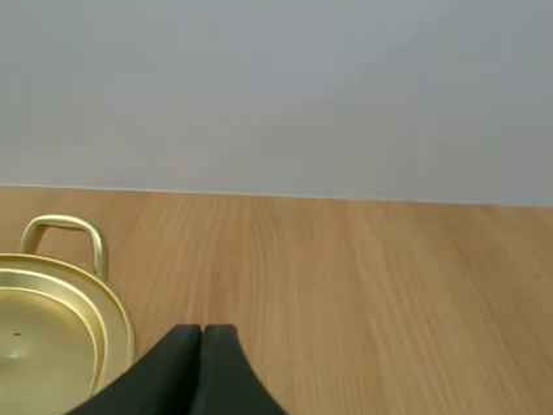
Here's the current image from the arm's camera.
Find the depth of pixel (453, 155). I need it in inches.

19.3

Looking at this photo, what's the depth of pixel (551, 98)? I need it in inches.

18.1

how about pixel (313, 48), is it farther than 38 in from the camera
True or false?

false

